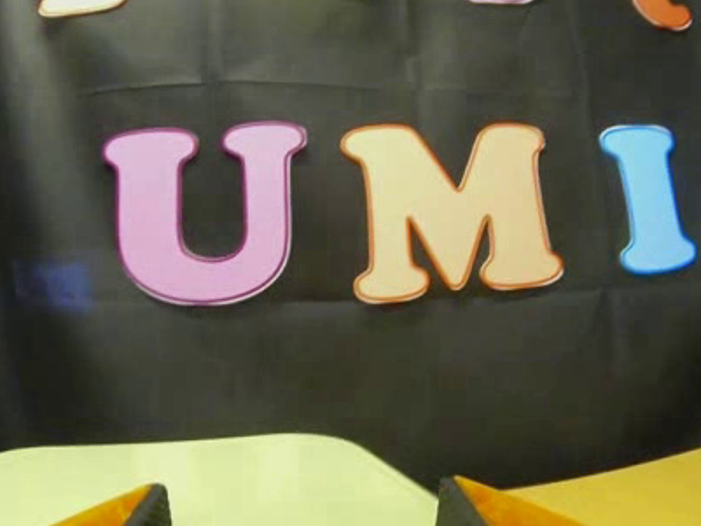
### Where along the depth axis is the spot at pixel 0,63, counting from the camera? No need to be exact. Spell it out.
Six hundred seventy-six millimetres

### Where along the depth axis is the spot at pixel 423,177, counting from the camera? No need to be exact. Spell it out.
Seven hundred eighty-one millimetres

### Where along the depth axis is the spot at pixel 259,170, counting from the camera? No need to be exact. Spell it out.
Seven hundred thirty-seven millimetres

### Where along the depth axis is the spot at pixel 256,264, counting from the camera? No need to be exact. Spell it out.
Seven hundred thirty-four millimetres

